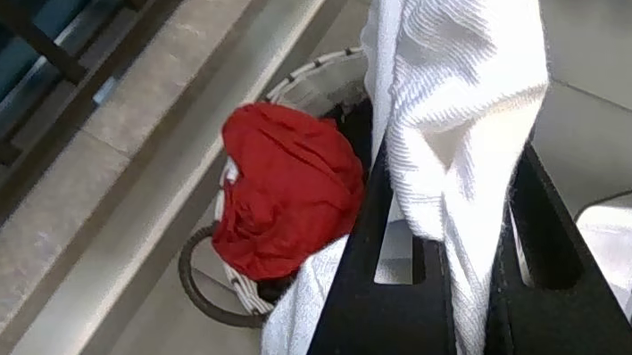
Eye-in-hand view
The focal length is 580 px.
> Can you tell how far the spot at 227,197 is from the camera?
70.8 centimetres
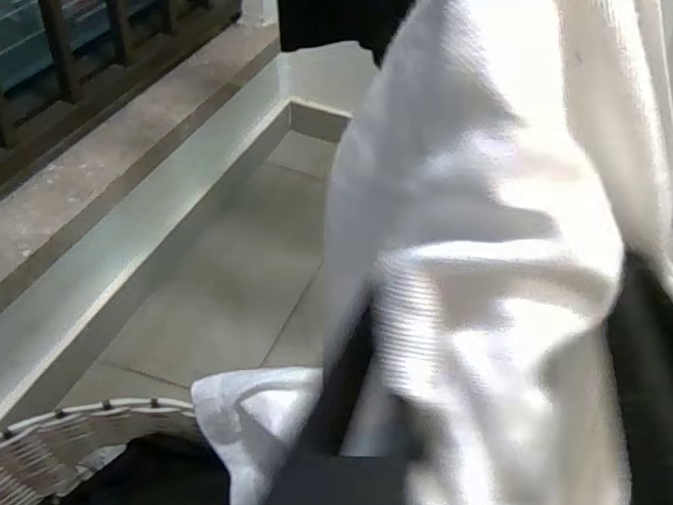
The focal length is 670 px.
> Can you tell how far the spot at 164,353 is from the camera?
113.9 centimetres
